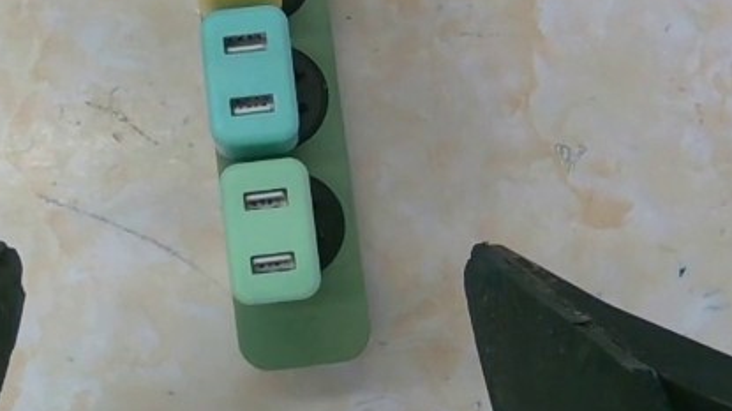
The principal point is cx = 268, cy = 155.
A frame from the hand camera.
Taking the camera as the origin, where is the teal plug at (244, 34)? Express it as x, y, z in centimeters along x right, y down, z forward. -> (-0.7, -3.5, 21.9)
